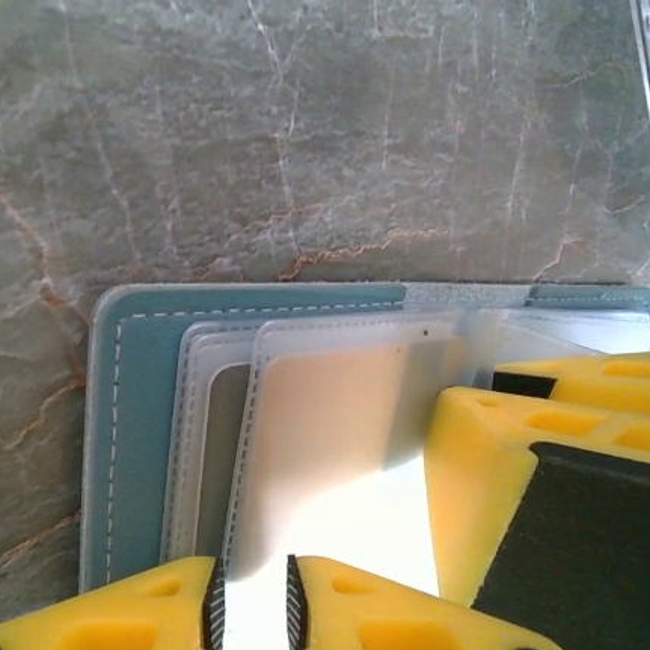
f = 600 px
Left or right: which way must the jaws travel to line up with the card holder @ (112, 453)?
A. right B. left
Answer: B
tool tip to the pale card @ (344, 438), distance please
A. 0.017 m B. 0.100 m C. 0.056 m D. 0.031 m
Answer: D
